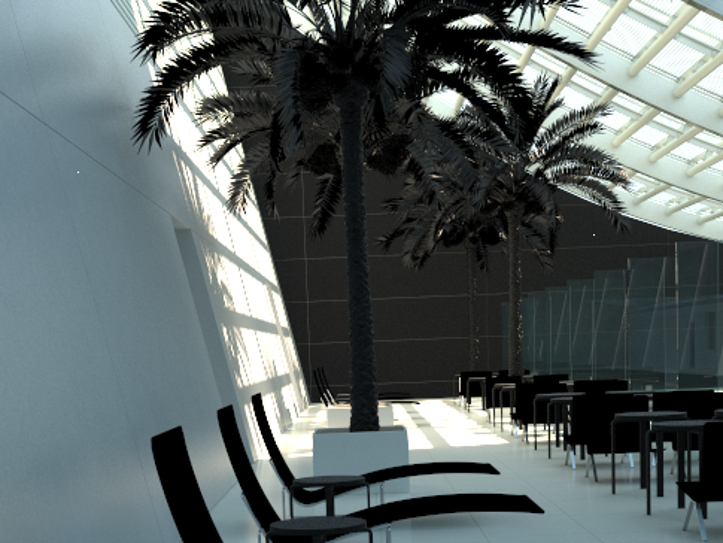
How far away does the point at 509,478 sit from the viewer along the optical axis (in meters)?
14.5

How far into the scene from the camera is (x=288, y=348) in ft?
113

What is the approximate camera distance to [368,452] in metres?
13.4

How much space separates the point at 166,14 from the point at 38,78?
417cm

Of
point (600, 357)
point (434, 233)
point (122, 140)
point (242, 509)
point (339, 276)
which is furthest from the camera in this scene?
point (339, 276)

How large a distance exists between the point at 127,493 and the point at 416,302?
1184 inches

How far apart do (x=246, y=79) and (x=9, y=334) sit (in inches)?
1284

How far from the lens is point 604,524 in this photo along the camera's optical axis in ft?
34.4

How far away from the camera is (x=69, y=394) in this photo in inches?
314

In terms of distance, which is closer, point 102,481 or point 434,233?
point 102,481

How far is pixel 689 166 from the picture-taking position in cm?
3232

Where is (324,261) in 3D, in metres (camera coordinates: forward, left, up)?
(38.80, 1.10, 0.24)

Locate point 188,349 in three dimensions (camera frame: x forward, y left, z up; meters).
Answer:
(14.18, 1.88, -0.84)

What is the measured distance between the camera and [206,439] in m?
13.6

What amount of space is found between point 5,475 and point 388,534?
2765 mm

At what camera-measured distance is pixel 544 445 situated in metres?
19.1

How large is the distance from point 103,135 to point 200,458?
10.4 feet

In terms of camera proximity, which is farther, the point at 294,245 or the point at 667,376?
the point at 294,245

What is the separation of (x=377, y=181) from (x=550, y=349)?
12.5 metres

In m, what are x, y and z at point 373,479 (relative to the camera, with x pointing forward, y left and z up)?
(10.86, -0.10, -1.74)

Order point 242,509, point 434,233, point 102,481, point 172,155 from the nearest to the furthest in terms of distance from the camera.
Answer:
point 102,481 < point 242,509 < point 172,155 < point 434,233

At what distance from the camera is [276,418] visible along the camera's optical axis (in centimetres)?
2383

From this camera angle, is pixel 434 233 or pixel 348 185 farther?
pixel 434 233
